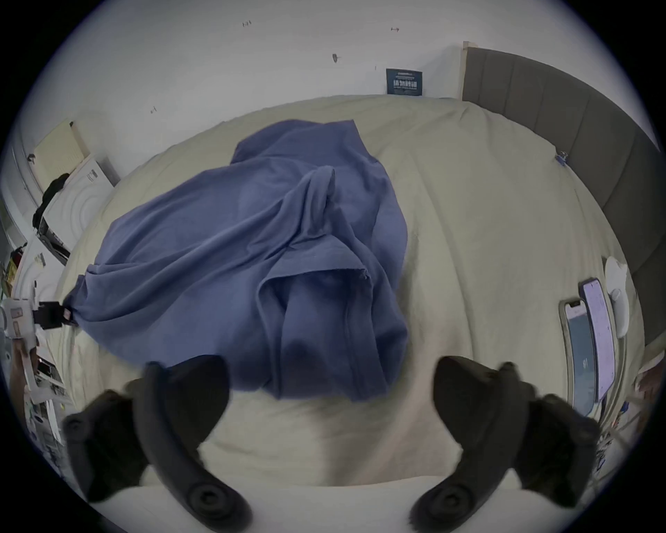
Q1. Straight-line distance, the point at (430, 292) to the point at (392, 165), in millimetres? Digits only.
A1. 176

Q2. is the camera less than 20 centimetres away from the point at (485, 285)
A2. yes

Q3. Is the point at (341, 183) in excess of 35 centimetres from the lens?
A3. no

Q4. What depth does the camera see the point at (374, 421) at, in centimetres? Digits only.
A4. 9.8

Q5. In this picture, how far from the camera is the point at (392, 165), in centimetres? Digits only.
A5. 22.8

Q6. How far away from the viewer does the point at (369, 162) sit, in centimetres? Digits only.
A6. 21.2

